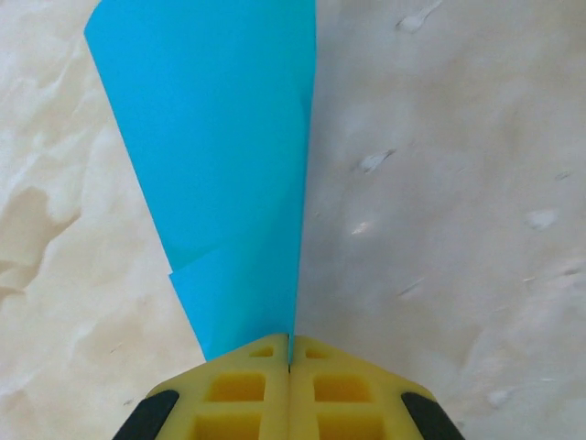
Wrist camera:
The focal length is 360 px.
| the paper plane at (230, 156) z-depth (millimeters) | 123 |
| the spot at (99, 191) z-depth (millimeters) | 130 |
| the spot at (253, 109) z-depth (millimeters) | 124 |
